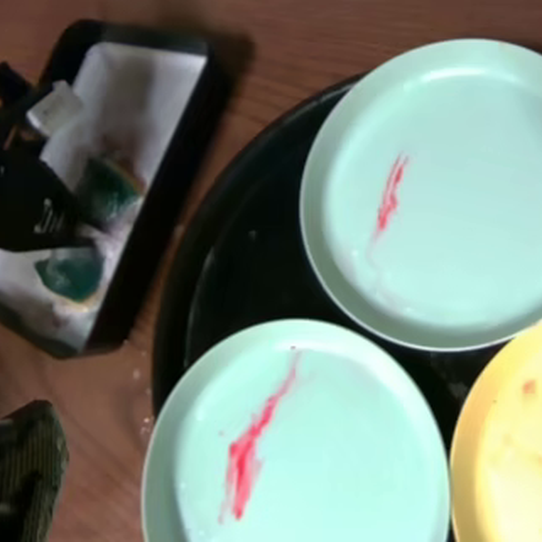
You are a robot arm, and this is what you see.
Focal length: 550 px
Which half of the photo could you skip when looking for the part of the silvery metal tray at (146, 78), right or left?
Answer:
right
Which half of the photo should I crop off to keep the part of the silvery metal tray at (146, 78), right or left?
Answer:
right
